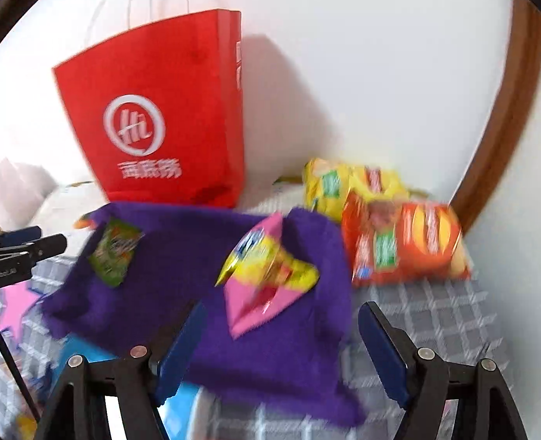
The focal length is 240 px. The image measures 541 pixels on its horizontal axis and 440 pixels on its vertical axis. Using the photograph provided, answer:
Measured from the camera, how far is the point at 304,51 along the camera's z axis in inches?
10.96

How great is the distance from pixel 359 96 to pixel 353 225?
210 millimetres

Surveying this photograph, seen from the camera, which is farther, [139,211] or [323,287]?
[139,211]

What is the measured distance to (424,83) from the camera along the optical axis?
11.13 inches

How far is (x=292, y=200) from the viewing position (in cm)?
37.7

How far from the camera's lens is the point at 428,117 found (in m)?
0.324

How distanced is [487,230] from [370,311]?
494 mm

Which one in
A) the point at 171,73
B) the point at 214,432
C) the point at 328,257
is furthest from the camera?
the point at 328,257

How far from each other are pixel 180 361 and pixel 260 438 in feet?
0.545

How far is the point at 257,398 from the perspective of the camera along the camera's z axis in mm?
155

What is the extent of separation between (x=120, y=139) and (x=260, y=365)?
304mm

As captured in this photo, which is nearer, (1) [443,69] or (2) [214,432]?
(2) [214,432]

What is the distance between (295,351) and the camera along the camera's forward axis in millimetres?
211

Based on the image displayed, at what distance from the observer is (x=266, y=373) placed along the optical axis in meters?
0.194

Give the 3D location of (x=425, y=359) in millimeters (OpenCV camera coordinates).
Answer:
(51, 45, 57)

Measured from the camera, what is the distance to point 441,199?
44.6cm

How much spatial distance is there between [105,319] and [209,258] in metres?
0.159

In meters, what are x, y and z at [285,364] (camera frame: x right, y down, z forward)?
(0.014, 0.139, 0.200)

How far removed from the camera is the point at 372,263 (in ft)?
0.821

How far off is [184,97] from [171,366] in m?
0.236

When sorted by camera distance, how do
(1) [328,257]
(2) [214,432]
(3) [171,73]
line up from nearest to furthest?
(2) [214,432] → (3) [171,73] → (1) [328,257]

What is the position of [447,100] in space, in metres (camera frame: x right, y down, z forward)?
(0.302, -0.218, 0.293)

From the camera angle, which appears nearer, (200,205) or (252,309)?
(252,309)
